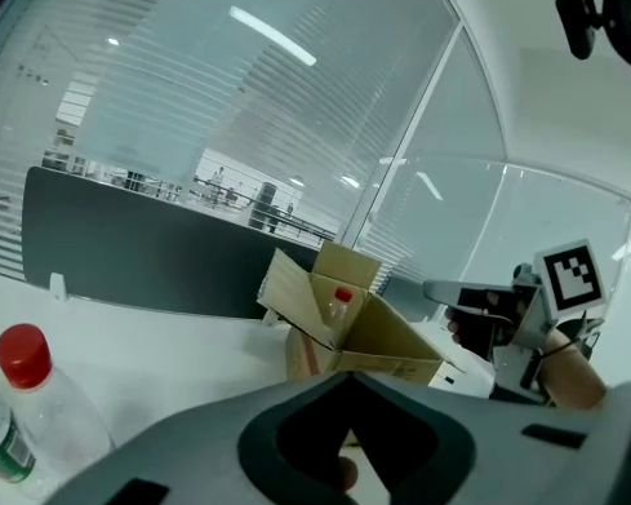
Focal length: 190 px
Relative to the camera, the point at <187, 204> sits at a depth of 436 millimetres.
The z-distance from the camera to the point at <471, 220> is 1132 millimetres.
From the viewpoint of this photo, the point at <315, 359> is 233 millimetres away.
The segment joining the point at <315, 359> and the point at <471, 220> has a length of 1484 millimetres.
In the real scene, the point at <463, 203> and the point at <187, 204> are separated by 1349 millimetres, point to point.
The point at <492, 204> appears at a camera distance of 1269 millimetres.
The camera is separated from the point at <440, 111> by 655 millimetres.
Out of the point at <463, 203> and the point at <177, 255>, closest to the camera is the point at <177, 255>.
